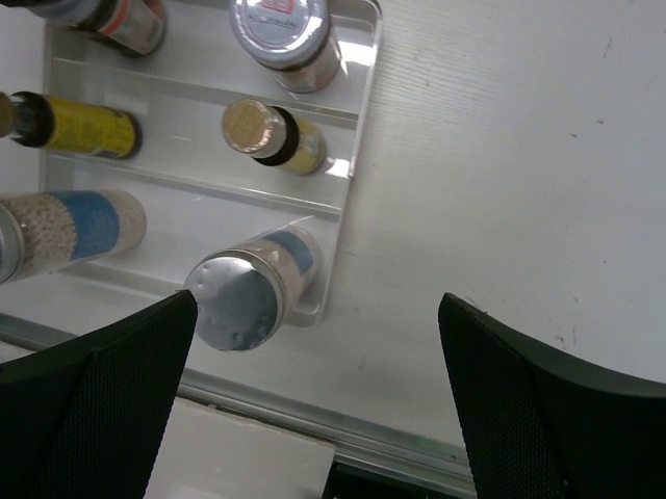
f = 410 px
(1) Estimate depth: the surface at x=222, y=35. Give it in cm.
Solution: around 34.6 centimeters
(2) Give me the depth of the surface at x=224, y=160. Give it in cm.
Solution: around 36.6 centimeters
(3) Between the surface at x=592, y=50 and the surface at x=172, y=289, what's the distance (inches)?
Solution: around 16.4 inches
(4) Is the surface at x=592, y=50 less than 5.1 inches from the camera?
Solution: no
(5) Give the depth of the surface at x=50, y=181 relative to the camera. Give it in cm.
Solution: around 36.0 centimeters
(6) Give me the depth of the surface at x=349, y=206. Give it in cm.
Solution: around 36.4 centimeters
